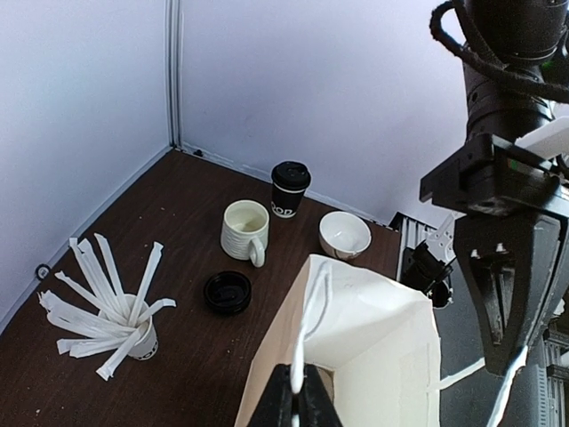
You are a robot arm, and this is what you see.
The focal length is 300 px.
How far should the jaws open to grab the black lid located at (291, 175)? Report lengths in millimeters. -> 84 mm.
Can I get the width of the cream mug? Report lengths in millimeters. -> 90 mm.
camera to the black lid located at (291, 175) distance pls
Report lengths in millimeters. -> 648 mm.
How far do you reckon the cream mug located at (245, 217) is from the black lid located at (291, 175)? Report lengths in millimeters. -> 134 mm.
